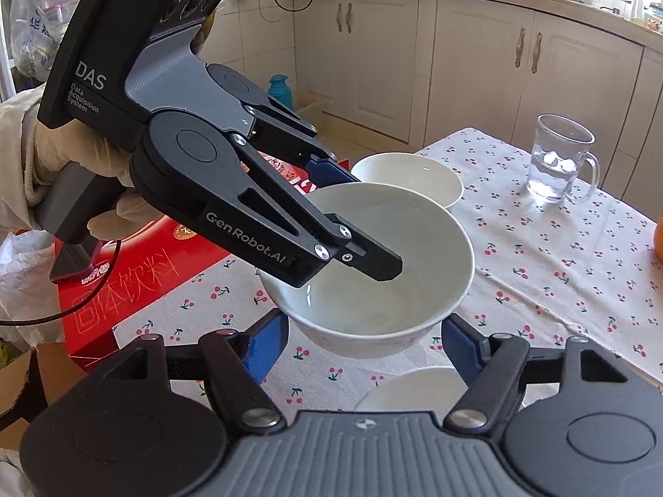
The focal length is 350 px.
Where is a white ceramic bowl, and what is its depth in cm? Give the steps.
Pixel: (425, 176)
Edges: (363, 159), (463, 191)
Span in pixels = sqrt((463 - 363)^2 + (191 - 159)^2) = 105 px
Actual span ≈ 11.1 cm
Distance from the camera = focal length * actual span / span in pixels = 350 * 11.1 / 105 = 37.0 cm
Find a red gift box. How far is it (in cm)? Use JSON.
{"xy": [163, 254], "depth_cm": 36.8}
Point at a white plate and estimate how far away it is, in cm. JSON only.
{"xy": [391, 397], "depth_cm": 20.6}
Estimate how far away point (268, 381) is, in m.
0.24
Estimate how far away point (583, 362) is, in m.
0.07
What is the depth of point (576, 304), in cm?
29.4
